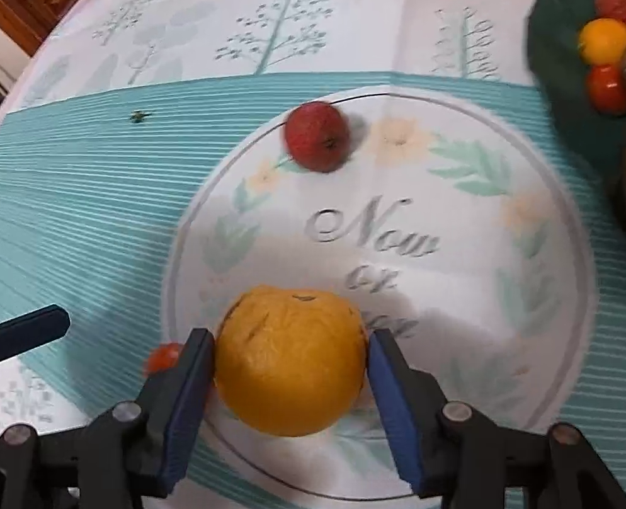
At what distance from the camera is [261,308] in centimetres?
11.9

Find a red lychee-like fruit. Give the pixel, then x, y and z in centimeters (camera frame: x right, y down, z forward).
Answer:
(318, 137), at (0.3, -5.2, 16.5)

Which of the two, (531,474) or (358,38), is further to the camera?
(358,38)

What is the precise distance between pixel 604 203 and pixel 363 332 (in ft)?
0.419

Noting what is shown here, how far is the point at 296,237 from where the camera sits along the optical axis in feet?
0.582

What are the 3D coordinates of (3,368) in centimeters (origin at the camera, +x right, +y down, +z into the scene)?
(-22.9, 9.0, 21.0)

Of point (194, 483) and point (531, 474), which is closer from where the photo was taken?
point (531, 474)

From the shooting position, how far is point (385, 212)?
0.169m

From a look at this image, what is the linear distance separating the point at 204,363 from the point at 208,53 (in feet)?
0.782

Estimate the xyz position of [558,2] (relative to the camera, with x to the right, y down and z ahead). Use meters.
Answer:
(0.147, -0.143, 0.154)

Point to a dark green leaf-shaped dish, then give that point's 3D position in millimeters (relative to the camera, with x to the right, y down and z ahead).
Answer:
[560,36], at (136, -114, 151)

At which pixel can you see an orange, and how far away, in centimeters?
(292, 360), 11.1 centimeters

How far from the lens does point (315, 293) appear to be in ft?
0.418

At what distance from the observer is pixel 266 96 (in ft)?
0.709

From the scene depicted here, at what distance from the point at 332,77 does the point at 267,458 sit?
201mm

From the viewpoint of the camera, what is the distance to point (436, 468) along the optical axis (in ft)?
0.224

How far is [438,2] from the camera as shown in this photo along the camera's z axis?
20.8cm

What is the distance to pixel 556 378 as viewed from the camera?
0.124 metres

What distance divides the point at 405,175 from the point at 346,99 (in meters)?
0.060

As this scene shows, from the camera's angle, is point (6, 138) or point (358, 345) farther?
point (6, 138)
